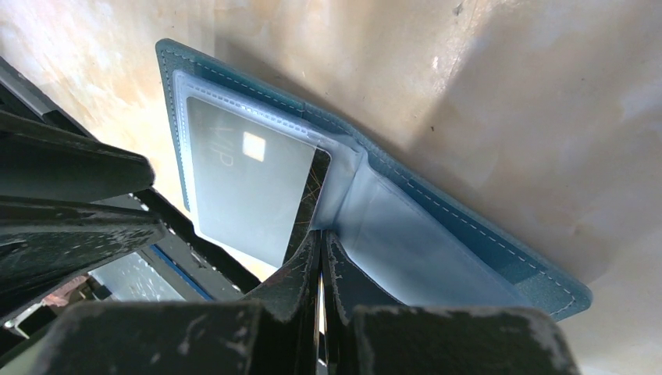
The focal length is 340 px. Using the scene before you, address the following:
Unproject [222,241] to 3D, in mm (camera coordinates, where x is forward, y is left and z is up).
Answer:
(176, 57, -27)

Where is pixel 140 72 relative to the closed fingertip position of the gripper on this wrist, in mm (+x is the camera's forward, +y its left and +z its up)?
(23, 94, 81)

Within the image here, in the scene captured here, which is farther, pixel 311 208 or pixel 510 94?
pixel 311 208

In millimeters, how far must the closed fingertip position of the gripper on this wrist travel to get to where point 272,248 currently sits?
27

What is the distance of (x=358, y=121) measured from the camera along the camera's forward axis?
0.359 ft

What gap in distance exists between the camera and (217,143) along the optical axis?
0.427 feet

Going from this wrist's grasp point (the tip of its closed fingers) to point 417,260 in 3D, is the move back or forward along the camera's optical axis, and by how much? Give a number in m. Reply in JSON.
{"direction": "back", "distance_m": 0.036}

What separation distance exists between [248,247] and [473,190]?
0.364ft

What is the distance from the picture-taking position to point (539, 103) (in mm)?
77

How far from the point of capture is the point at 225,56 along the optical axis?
129 millimetres

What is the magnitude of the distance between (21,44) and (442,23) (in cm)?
31.9

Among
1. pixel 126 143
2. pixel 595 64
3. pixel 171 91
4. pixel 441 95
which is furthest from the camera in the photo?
pixel 126 143

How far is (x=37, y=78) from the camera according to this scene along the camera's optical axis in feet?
0.892

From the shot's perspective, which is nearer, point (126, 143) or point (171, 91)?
point (171, 91)

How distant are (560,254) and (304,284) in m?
0.072

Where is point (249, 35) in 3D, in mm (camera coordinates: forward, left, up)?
(116, 28, 53)

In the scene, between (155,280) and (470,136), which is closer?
(470,136)

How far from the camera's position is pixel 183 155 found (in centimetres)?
14.5

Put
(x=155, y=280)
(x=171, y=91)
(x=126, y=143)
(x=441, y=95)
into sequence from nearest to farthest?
(x=441, y=95), (x=171, y=91), (x=126, y=143), (x=155, y=280)

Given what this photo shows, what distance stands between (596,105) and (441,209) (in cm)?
4.6

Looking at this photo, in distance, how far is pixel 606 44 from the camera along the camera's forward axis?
0.214 ft

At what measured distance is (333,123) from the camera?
11.0 centimetres

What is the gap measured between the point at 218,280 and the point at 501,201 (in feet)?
0.791

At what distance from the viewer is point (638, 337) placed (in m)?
0.094

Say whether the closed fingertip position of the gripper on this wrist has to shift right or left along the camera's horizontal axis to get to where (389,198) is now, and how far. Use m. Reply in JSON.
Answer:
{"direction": "right", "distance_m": 0.023}

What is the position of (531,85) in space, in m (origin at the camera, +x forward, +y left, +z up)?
(0.076, -0.046, 0.024)
